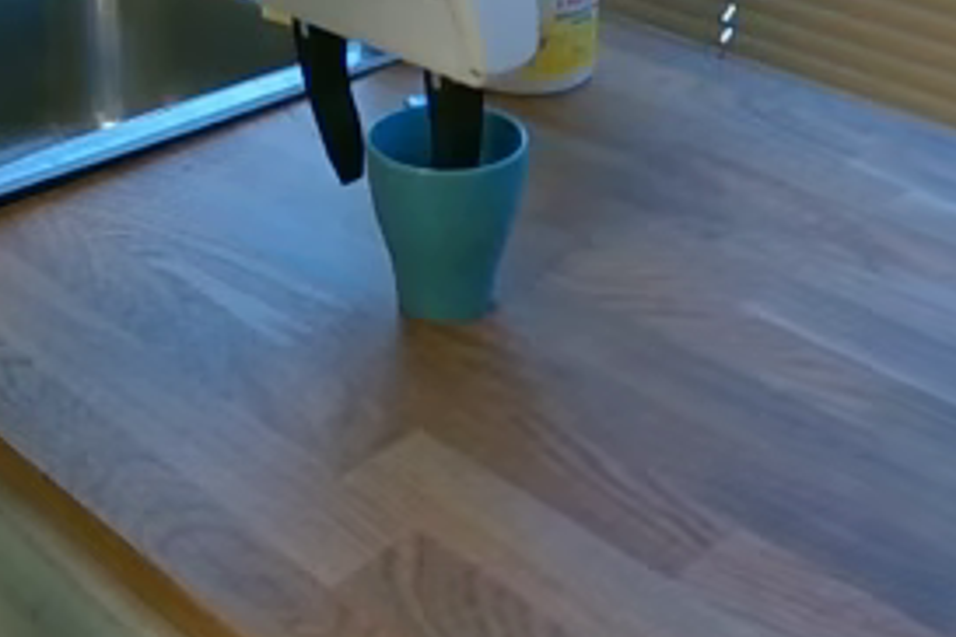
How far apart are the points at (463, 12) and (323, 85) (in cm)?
15.7
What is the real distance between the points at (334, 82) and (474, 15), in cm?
15.5
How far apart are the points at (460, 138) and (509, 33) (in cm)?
7.8
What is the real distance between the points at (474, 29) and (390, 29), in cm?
6.7
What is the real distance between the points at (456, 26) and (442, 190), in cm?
10.2
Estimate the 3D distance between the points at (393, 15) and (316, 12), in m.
0.067
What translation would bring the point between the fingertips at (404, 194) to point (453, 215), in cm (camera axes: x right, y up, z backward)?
2.6, -1.3, 3.9
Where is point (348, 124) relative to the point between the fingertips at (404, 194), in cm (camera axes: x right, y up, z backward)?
-3.1, 3.9, -1.1
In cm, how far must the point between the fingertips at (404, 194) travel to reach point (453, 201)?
5.2
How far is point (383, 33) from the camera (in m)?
0.669
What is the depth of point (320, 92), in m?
0.752
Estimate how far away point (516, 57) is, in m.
0.624
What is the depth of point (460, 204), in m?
0.708
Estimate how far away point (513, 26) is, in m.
0.617
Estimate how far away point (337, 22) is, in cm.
69.8
